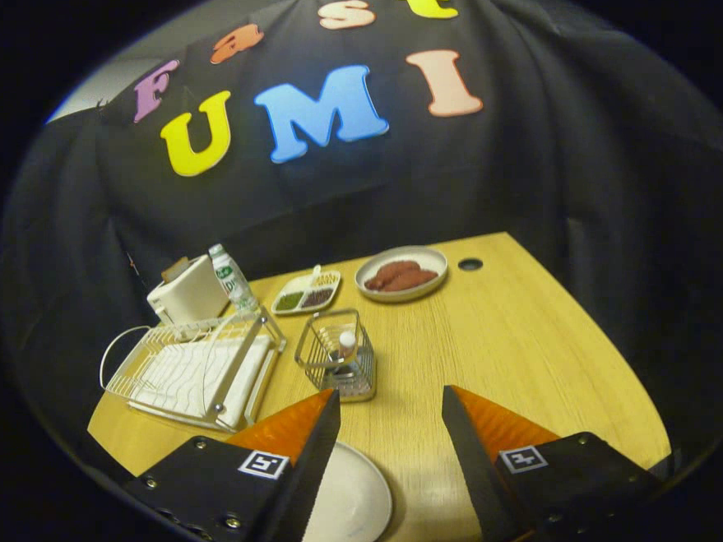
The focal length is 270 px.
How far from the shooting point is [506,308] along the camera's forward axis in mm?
393

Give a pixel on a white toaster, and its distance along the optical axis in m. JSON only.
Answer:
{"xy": [187, 292], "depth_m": 0.535}

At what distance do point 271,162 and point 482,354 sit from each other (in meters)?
0.735

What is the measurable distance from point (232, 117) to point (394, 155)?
51.1 centimetres

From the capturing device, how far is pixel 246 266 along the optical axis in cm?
83.9

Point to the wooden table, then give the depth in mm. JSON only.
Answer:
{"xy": [516, 343], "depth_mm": 320}

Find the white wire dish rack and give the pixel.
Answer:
(196,372)

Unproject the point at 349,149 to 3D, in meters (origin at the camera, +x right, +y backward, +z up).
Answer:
(-0.042, -0.657, 0.375)

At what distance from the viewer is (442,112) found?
57.9 centimetres

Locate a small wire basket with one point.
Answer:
(338, 355)

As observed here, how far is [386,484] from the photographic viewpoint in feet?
0.610

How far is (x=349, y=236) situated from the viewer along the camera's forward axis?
777 mm

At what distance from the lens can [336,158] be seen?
0.670 meters

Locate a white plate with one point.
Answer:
(350,501)

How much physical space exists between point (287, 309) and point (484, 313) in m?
0.392

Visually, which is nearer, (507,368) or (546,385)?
(546,385)

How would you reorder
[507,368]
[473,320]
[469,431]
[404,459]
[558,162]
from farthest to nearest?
[558,162], [473,320], [507,368], [404,459], [469,431]

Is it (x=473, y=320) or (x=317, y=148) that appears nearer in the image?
(x=473, y=320)

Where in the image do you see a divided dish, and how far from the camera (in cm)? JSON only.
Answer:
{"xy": [307, 294], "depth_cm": 59.7}

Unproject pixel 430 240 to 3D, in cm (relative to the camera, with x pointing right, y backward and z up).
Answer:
(20.0, -76.5, 10.4)

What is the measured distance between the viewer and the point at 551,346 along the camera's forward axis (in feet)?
0.950

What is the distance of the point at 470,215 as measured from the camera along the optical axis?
717 millimetres

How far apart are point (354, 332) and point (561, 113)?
79.4 cm
